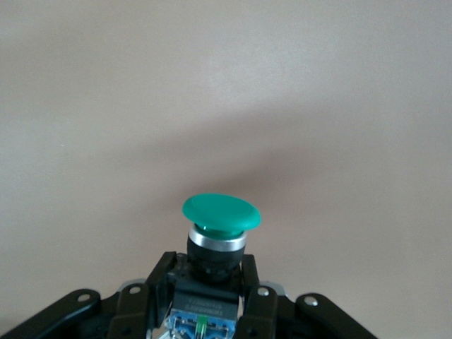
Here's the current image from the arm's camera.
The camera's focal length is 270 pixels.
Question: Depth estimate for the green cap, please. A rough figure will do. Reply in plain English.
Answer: It's roughly 13 cm from the lens.

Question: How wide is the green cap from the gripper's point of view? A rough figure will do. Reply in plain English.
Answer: 4 cm or so.

